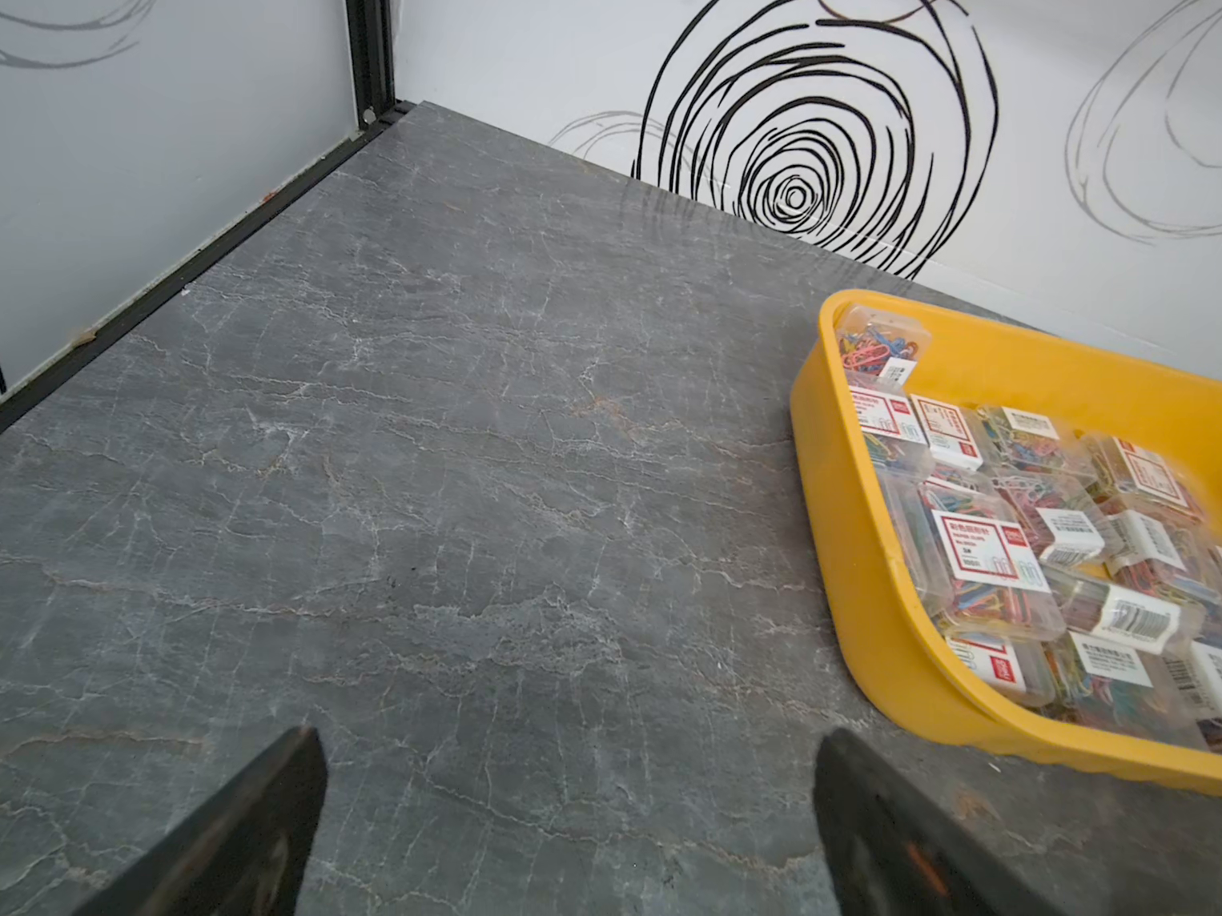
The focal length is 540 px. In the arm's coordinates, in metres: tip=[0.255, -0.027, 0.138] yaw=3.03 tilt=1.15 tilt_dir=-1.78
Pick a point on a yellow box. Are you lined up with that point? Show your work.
Yellow box: at (1058, 377)
Where the gripper would land, going straight down: (491, 823)
Offset right in the image ≈ 0.360 m
Offset up in the image ≈ 0.238 m
Image right, in the arm's axes = (cos(yaw), sin(yaw)) = (cos(3.03), sin(3.03)) = (-0.994, 0.111)
Image up, in the arm's axes = (-sin(yaw), cos(yaw)) = (-0.111, -0.994)
Move = offset right × image right + offset up × image up = 0.360 × (-0.994, 0.111) + 0.238 × (-0.111, -0.994) = (-0.384, -0.197) m
Target = tip + move = (0.255, -0.027) + (-0.384, -0.197) = (-0.129, -0.224) m
Length of the move = √((-0.384)² + (-0.197)²) = 0.432 m
Lined up (within 0.02 m)? 0.432 ≥ 0.02, so no
